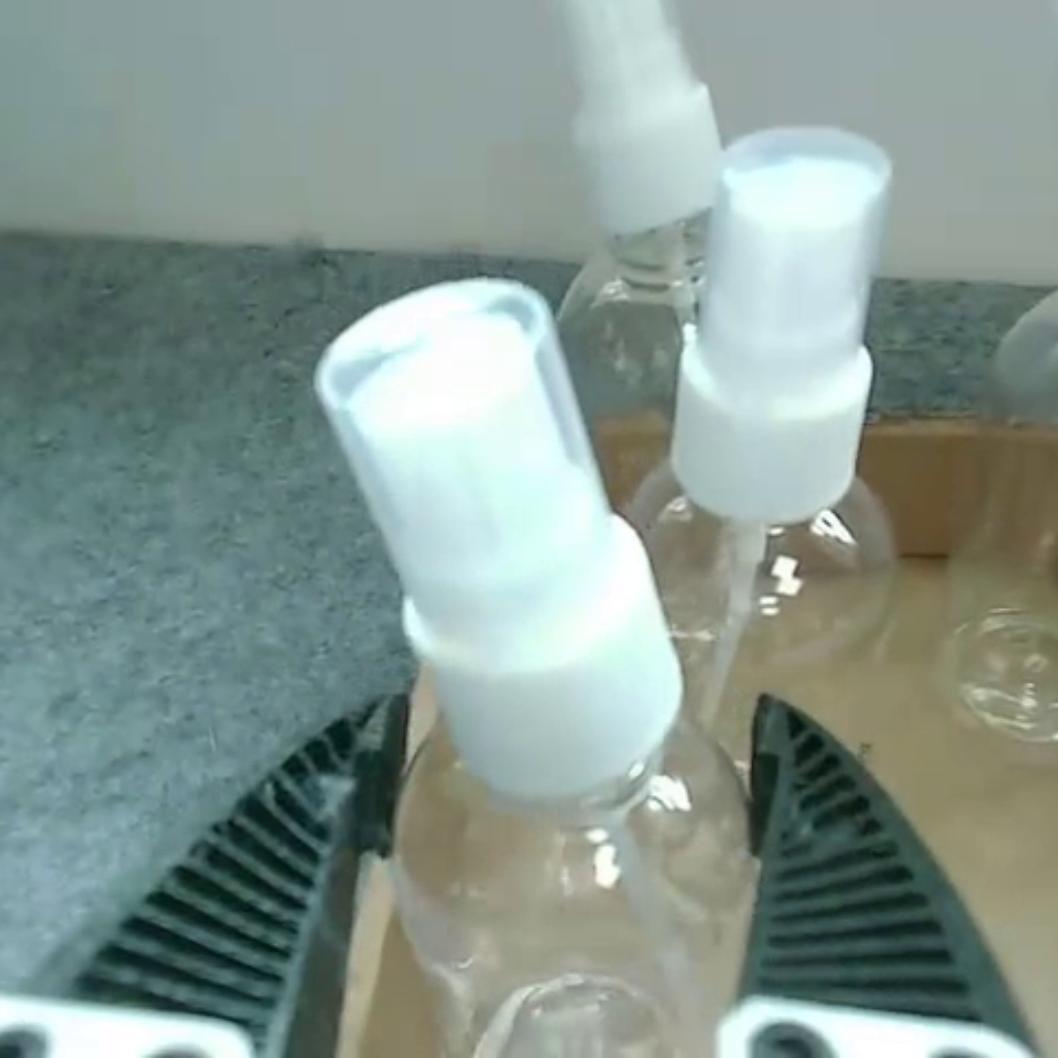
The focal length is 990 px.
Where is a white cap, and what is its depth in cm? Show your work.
Pixel: (779, 369)
Endpoints: (703, 313), (863, 334)
Apparent size = √((863 - 703)² + (334 - 313)²) = 161 px
True size ≈ 1.8 cm
Depth = focal length · true size / apparent size = 990 · 1.8 / 161 = 11.1 cm
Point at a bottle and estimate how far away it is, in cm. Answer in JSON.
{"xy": [763, 530], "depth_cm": 12.5}
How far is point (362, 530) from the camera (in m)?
0.276
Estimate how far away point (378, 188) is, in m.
0.365
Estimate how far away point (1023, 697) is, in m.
0.214
